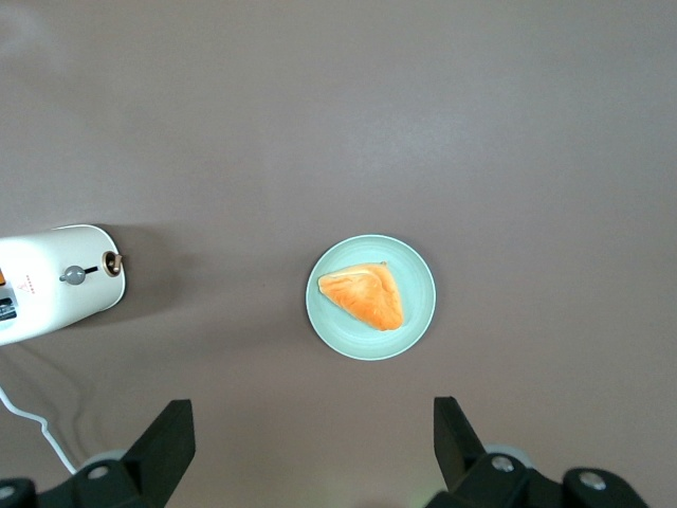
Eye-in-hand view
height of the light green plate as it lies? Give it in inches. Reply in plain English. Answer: In this pose, the height of the light green plate is 0.7 in.
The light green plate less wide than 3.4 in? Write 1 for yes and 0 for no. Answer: 0
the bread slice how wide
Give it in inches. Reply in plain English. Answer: The real width of the bread slice is roughly 3.7 in.
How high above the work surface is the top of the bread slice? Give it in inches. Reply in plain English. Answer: The top of the bread slice is 1.4 in above the work surface.
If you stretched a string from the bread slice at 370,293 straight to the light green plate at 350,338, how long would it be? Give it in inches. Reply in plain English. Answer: The vector from the bread slice at 370,293 to the light green plate at 350,338 has a length of 3.4 in.
